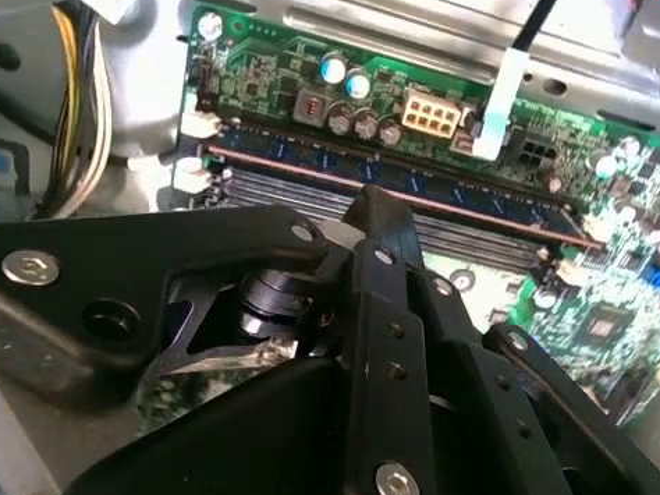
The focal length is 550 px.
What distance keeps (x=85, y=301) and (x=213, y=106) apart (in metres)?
0.133

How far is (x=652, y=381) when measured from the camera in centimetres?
25.9

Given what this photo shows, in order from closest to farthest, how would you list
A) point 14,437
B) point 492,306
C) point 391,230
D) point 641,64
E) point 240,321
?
point 14,437 → point 240,321 → point 391,230 → point 641,64 → point 492,306

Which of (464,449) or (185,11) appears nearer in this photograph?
(464,449)

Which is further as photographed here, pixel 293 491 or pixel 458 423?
pixel 458 423

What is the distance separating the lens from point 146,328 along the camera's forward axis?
0.071 metres

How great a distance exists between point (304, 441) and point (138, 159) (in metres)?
0.162

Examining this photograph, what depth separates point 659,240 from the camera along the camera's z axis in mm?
214

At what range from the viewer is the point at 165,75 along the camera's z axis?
0.663 ft

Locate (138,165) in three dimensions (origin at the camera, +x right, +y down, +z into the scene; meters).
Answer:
(-0.071, -0.031, 0.209)

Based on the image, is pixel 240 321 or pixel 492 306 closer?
pixel 240 321

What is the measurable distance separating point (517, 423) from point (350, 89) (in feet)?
0.432

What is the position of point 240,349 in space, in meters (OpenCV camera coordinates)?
(-0.017, 0.019, 0.106)

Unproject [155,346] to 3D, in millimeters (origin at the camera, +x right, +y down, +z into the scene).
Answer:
(-22, 12, 70)

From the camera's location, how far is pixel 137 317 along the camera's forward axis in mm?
72

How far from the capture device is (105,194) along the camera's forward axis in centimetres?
22.7

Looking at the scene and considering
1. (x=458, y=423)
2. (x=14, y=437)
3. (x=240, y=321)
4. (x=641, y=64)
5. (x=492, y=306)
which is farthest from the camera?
(x=492, y=306)

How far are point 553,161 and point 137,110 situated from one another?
15.8cm

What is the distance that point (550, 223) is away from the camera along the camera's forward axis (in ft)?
0.619

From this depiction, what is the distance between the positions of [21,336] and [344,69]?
5.58 inches

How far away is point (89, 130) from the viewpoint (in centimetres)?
20.2

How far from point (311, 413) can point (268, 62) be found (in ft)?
0.467

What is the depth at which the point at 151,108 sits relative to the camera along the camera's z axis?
8.19 inches
